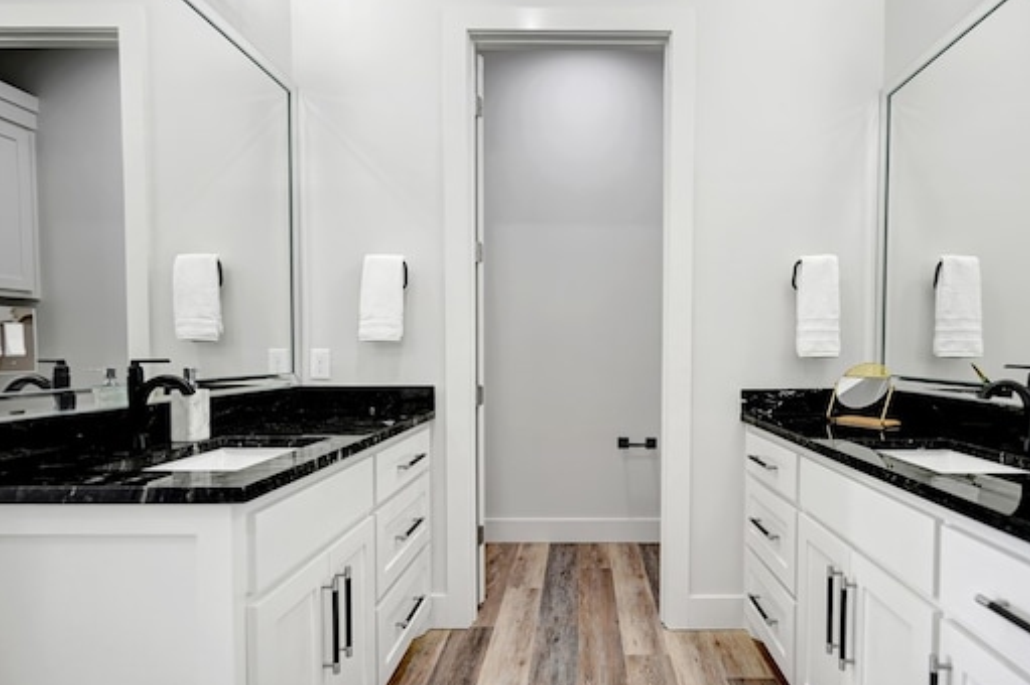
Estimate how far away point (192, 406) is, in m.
1.667
